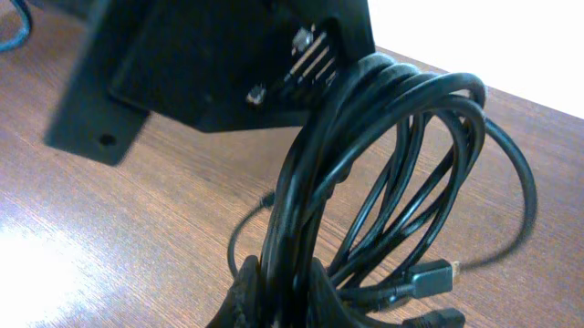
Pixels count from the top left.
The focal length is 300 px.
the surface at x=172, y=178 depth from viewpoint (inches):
17.3
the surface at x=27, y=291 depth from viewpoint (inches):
14.0
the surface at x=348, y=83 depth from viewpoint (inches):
3.7
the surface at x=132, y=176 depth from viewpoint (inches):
17.4
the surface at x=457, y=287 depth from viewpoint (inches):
14.0
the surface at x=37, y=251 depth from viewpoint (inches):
15.0
